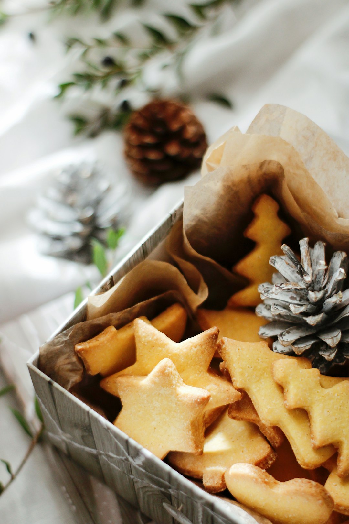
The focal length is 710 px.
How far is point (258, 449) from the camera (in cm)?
28.8
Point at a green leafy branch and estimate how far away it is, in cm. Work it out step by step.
Pixel: (100, 258)
Endpoints: (74, 307), (121, 228)
Span in pixels = sqrt((121 - 74)^2 + (307 - 228)^2) = 92 px
Actual span: about 5.1 cm
Depth = focal length * actual span / span in pixels = 710 * 5.1 / 92 = 39.4 cm
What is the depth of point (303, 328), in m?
0.306
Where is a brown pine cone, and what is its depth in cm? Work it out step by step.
Pixel: (163, 142)
Endpoints: (140, 179), (186, 106)
Span in pixels = sqrt((186 - 140)^2 + (179 - 106)^2) = 86 px
Actual span: about 6.4 cm
Depth = focal length * actual span / span in pixels = 710 * 6.4 / 86 = 52.8 cm
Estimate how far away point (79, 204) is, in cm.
51.9
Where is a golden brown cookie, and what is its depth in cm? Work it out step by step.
Pixel: (183, 360)
Endpoints: (136, 346), (239, 394)
Span in pixels = sqrt((239 - 136)^2 + (394 - 346)^2) = 114 px
Actual span: about 4.8 cm
Depth = focal length * actual span / span in pixels = 710 * 4.8 / 114 = 29.9 cm
